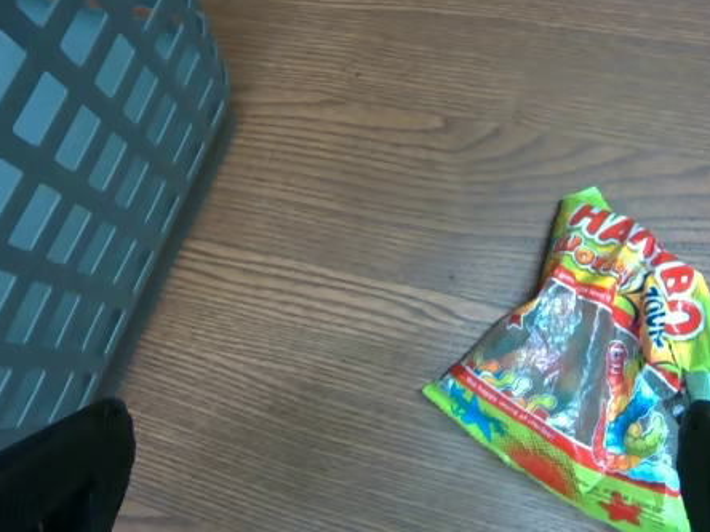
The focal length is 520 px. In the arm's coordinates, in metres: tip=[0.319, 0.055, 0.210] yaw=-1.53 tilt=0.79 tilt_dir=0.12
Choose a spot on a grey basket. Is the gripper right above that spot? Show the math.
Grey basket: at (61, 122)
Spot straight below the gripper: (426, 428)
Offset right in the picture ~ -0.141 m
Offset up in the picture ~ 0.113 m
Picture right, in the arm's axes = (cos(yaw), sin(yaw)) = (cos(-1.53), sin(-1.53)) = (0.041, -0.999)
Picture up, in the arm's axes = (-sin(yaw), cos(yaw)) = (0.999, 0.041)
Move = offset right * picture right + offset up * picture up = -0.141 * (0.041, -0.999) + 0.113 * (0.999, 0.041) = (0.107, 0.145) m
New position = tip + move = (0.319, 0.055) + (0.107, 0.145) = (0.426, 0.200) m
Distance to move = sqrt(0.107**2 + 0.145**2) = 0.180 m
Lined up (within 0.02 m)? 0.180 >= 0.02, so no
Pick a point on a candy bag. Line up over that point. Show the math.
Candy bag: at (562, 390)
Spot straight below the gripper: (426, 428)
Offset right in the picture ~ 0.071 m
Offset up in the picture ~ 0.019 m
Picture right, in the arm's axes = (cos(yaw), sin(yaw)) = (cos(-1.53), sin(-1.53)) = (0.041, -0.999)
Picture up, in the arm's axes = (-sin(yaw), cos(yaw)) = (0.999, 0.041)
Move = offset right * picture right + offset up * picture up = 0.071 * (0.041, -0.999) + 0.019 * (0.999, 0.041) = (0.022, -0.070) m
New position = tip + move = (0.319, 0.055) + (0.022, -0.070) = (0.341, -0.015) m
Distance to move = sqrt(0.022**2 + (-0.070)**2) = 0.073 m
Already lined up (within 0.02 m)? 0.073 >= 0.02, so no
